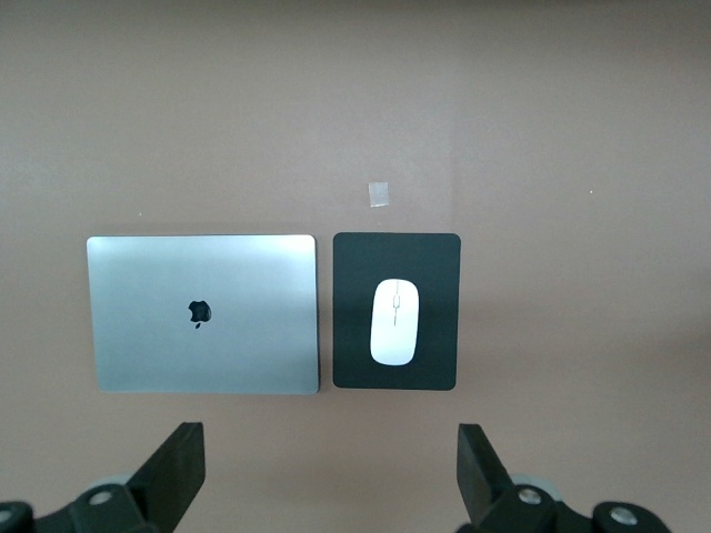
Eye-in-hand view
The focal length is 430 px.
Query: narrower than 0.1m, the mouse? True or false?
Result: True.
Query: What is the maximum extent of the mouse?
Result: 0.114m.
Query: At what distance from the camera does the mouse appear?
Result: 0.556m.
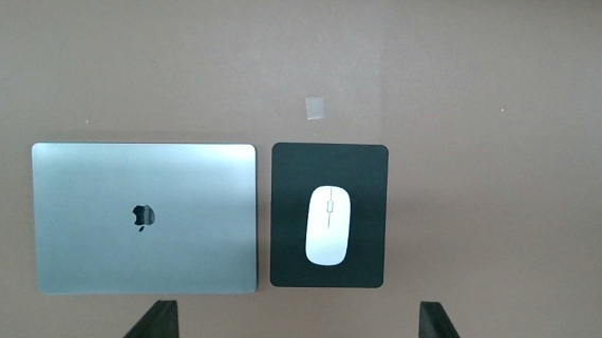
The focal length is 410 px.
Query: At what distance from the camera does the mouse appear?
Result: 0.579m.
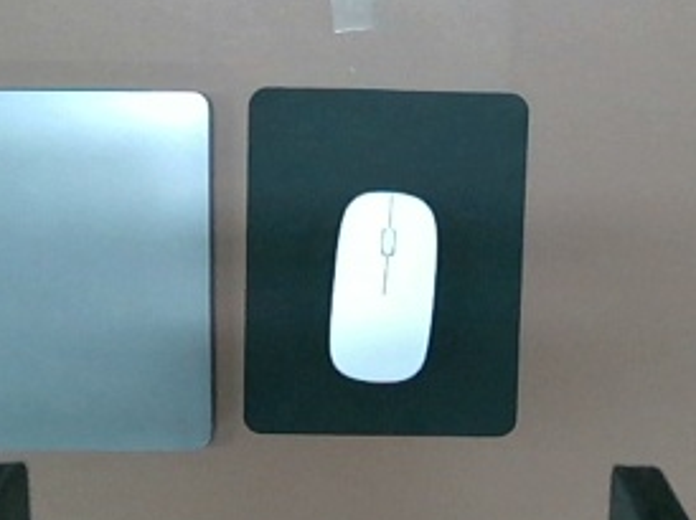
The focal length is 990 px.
Query: At what distance from the camera does the mouse appear?
Result: 0.579m.
